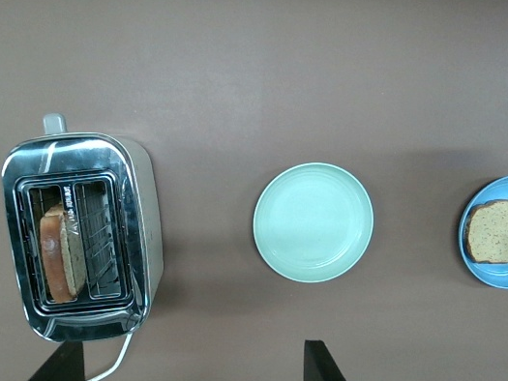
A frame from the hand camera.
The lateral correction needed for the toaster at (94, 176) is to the left.
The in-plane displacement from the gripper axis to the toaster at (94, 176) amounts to 5.1 inches left and 2.9 inches up.
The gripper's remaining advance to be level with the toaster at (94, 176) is 10.5 inches.
